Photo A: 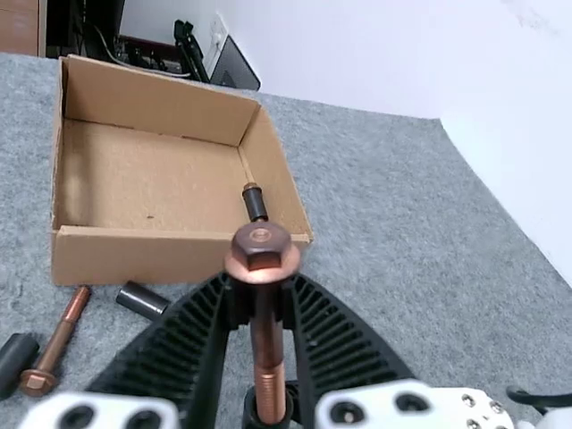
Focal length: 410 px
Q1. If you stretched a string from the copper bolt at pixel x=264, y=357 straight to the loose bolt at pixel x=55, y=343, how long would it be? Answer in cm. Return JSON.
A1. {"result_cm": 20.1}

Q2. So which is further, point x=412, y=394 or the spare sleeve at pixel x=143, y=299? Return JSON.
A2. {"result": "spare sleeve at pixel x=143, y=299"}

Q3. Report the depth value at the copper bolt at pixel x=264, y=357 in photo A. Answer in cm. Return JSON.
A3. {"result_cm": 13.1}

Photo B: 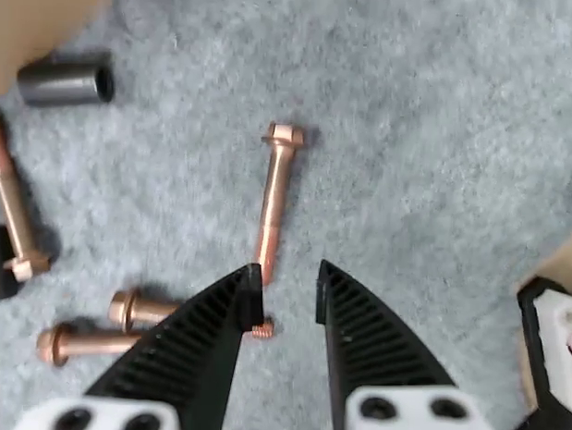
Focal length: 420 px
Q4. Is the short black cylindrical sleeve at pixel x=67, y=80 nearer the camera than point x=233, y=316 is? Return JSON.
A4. {"result": false}

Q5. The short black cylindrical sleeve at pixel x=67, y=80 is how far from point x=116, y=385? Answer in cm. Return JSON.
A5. {"result_cm": 15.4}

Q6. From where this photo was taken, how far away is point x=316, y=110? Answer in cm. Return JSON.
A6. {"result_cm": 19.3}

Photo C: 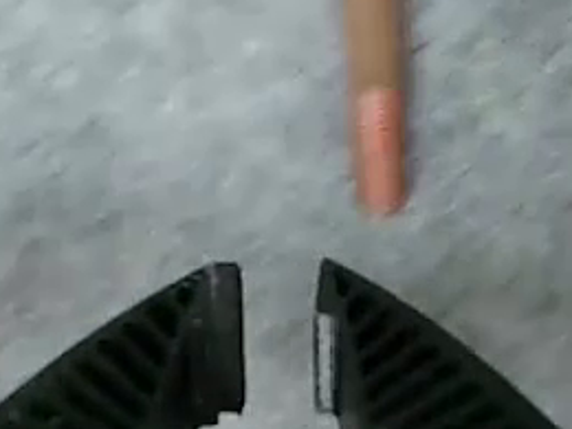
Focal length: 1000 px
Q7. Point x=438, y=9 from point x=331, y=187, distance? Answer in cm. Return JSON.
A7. {"result_cm": 4.1}

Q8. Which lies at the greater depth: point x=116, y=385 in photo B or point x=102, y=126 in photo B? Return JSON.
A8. {"result": "point x=102, y=126 in photo B"}

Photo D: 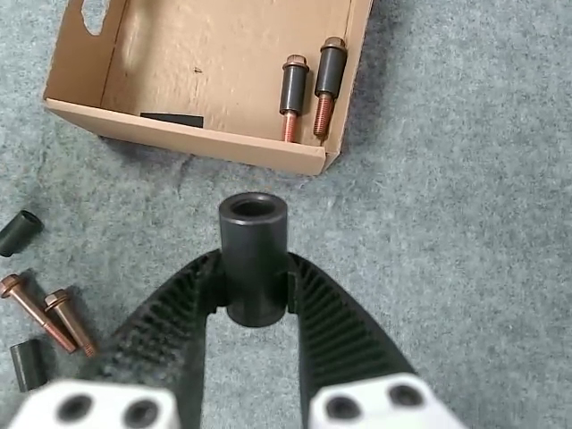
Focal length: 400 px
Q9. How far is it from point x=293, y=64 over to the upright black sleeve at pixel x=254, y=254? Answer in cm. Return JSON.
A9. {"result_cm": 22.7}

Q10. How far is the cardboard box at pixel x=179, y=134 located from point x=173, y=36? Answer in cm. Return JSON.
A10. {"result_cm": 12.3}

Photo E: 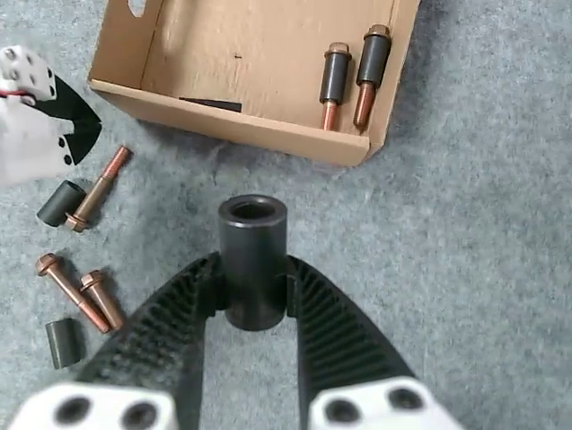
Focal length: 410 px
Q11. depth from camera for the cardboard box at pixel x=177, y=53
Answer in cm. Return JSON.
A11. {"result_cm": 33.1}

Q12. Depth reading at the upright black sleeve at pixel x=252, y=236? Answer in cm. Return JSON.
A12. {"result_cm": 11.8}

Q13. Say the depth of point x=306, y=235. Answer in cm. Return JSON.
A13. {"result_cm": 31.1}

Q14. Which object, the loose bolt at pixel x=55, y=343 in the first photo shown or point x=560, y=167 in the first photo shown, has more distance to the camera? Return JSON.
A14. {"result": "point x=560, y=167 in the first photo shown"}

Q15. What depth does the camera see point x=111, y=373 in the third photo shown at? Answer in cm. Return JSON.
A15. {"result_cm": 11.0}

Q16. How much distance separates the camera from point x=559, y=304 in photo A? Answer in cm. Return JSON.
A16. {"result_cm": 50.3}

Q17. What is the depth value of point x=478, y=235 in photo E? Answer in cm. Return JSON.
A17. {"result_cm": 30.5}

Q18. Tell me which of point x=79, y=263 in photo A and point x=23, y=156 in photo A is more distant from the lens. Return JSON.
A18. {"result": "point x=23, y=156 in photo A"}

